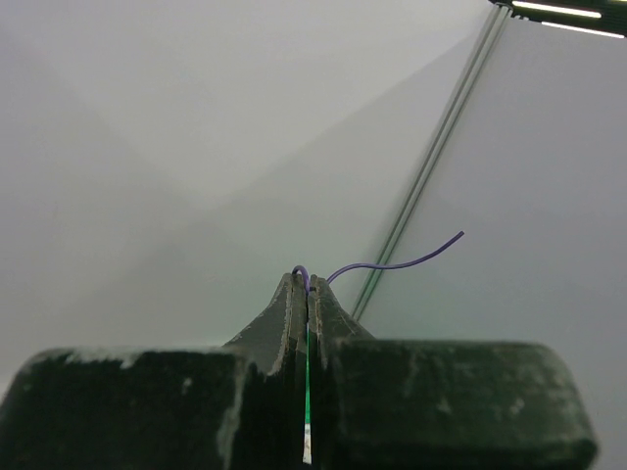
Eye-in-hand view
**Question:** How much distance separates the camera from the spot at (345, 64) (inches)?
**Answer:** 29.1 in.

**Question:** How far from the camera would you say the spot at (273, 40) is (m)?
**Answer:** 0.643 m.

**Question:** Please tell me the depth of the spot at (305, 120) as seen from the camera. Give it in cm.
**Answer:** 75.8 cm.

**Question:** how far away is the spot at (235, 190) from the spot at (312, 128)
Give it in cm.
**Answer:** 19.7 cm.

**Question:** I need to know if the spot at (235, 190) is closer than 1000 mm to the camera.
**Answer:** Yes.

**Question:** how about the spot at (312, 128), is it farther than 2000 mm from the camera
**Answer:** No.

